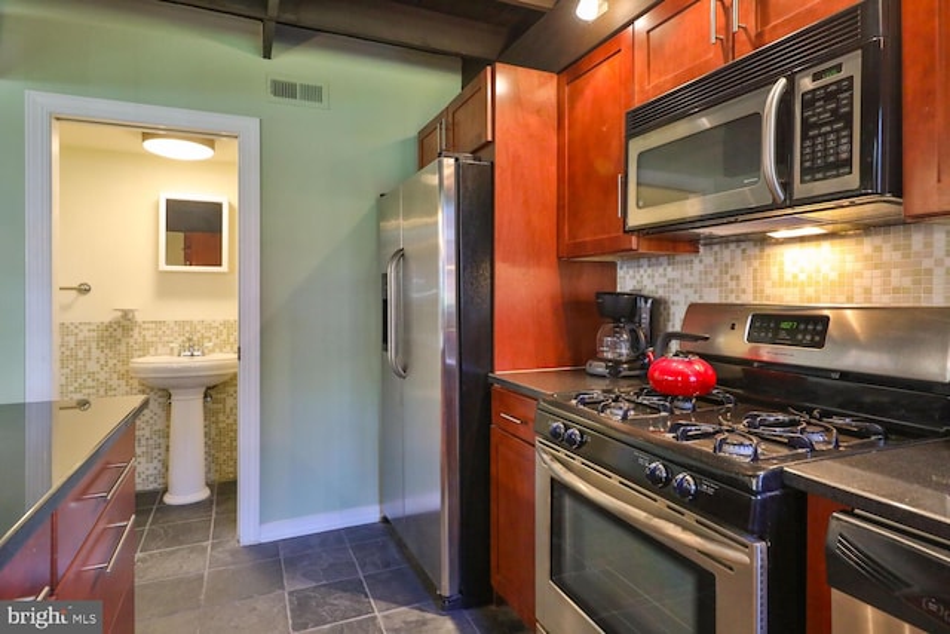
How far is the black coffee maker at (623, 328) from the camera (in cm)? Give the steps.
Endpoints: (618, 291), (618, 376)
Physical size ≈ 33.8 cm
Size in pixels = 376 - 291 = 85 px
Focal length ≈ 540 px
Depth = focal length · physical size / size in pixels = 540 · 33.8 / 85 = 214.7 cm
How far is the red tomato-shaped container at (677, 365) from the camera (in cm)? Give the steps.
Endpoints: (646, 374), (717, 374)
Physical size ≈ 20.0 cm
Size in pixels = 717 - 646 = 71 px
Depth = focal length · physical size / size in pixels = 540 · 20.0 / 71 = 152.1 cm
